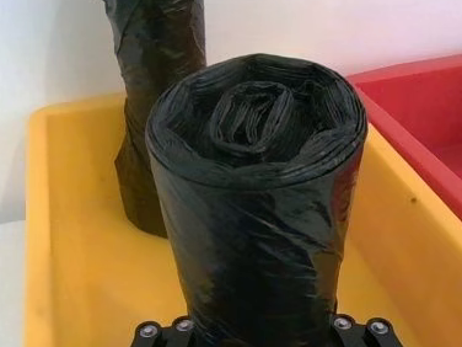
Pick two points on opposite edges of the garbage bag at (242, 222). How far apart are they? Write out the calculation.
Physical size ≈ 4.0 cm
Edge pixels: (165, 227), (348, 217)
Apparent size = √((348 - 165)² + (227 - 217)²) = 183 px
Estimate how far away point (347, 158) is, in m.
0.093
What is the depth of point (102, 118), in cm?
27.9
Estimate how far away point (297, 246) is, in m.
0.100
